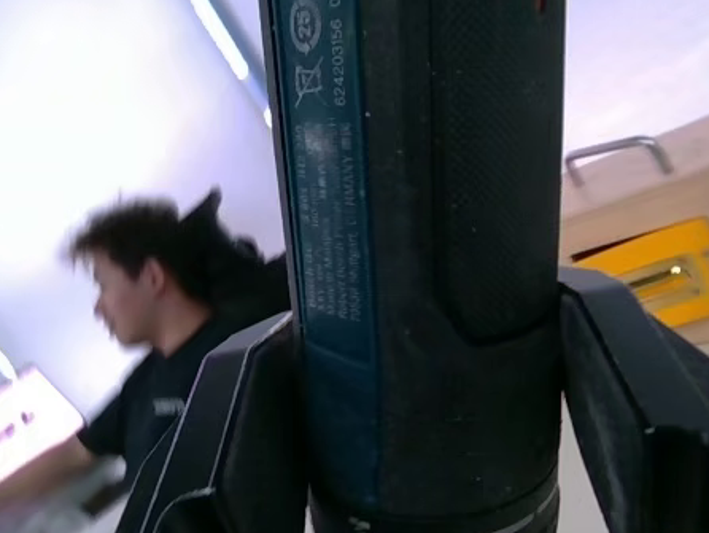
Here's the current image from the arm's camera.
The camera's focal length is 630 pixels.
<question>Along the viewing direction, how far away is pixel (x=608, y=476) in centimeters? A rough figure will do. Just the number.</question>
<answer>7</answer>
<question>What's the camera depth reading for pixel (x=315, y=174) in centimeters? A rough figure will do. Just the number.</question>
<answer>7</answer>
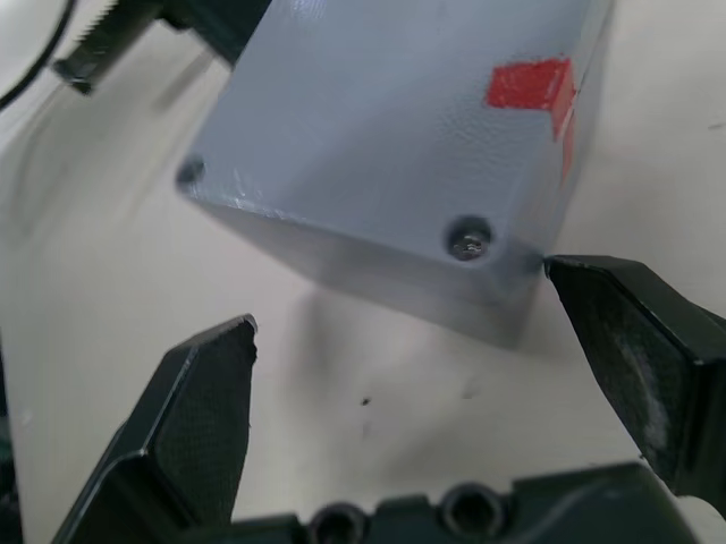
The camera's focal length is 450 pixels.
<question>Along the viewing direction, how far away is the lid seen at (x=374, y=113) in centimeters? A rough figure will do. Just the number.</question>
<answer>8</answer>
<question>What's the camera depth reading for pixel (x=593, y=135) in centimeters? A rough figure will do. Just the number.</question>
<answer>11</answer>
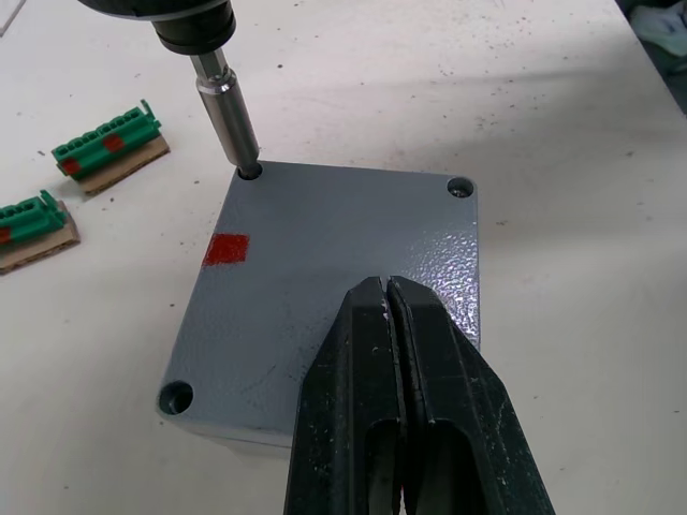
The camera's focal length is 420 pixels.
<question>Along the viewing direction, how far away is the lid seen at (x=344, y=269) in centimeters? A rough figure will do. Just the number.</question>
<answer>11</answer>
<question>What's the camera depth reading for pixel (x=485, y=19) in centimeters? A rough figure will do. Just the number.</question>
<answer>26</answer>
